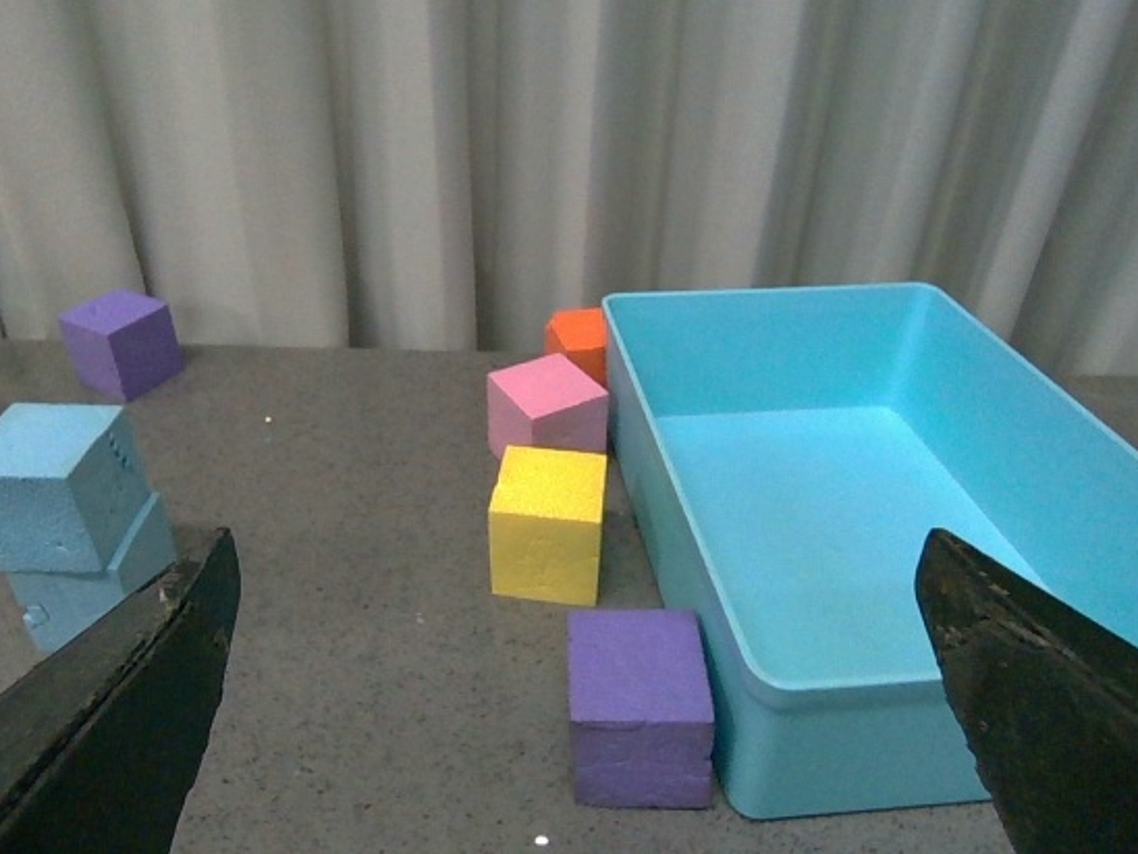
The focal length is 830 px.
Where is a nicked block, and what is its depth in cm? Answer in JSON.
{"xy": [121, 339], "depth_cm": 62.1}
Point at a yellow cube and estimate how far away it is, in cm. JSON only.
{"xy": [545, 512], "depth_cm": 42.7}
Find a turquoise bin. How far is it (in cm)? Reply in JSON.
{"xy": [804, 429], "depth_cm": 59.5}
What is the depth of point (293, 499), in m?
0.536
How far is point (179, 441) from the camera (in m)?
0.593
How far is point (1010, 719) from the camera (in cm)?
8.3
